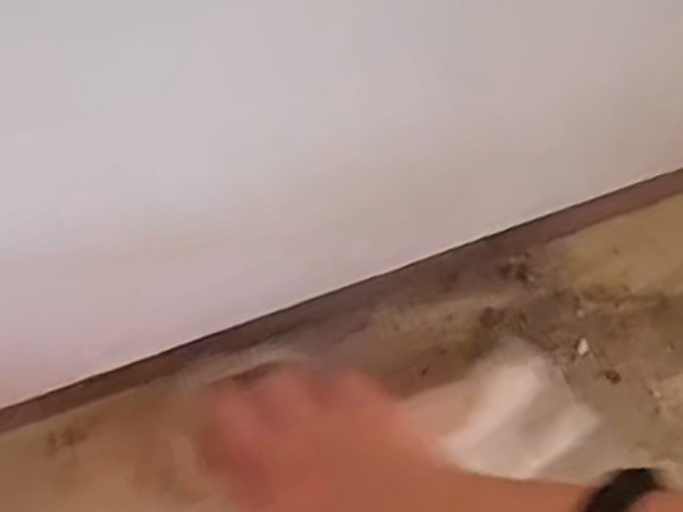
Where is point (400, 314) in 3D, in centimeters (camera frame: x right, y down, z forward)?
(3.2, 3.2, 53.5)

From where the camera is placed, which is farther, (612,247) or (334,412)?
(612,247)

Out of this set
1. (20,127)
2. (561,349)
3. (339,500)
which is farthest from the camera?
(561,349)

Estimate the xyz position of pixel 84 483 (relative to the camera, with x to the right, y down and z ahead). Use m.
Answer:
(-0.134, 0.119, 0.522)

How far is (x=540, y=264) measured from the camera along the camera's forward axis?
1.790ft

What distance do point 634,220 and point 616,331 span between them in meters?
0.068

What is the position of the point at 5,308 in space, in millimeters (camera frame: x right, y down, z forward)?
(-153, 24, 456)

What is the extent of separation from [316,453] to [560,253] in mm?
208

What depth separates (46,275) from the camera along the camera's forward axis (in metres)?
0.469

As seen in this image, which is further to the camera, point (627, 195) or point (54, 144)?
point (627, 195)

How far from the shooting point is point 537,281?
542 mm

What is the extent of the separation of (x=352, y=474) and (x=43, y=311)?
0.168 meters

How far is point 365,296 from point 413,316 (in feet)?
0.095

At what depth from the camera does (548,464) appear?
51.2 cm

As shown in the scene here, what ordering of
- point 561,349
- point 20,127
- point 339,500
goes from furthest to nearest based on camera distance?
1. point 561,349
2. point 20,127
3. point 339,500

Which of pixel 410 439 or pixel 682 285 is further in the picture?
pixel 682 285

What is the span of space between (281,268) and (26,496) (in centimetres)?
17.8

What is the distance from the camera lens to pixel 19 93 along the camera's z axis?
18.60 inches

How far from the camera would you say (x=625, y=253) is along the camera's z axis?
0.546 m

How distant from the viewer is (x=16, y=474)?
52.4 centimetres

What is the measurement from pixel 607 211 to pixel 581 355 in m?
0.087

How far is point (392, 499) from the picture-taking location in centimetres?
39.8

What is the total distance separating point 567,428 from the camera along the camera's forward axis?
51.4 centimetres
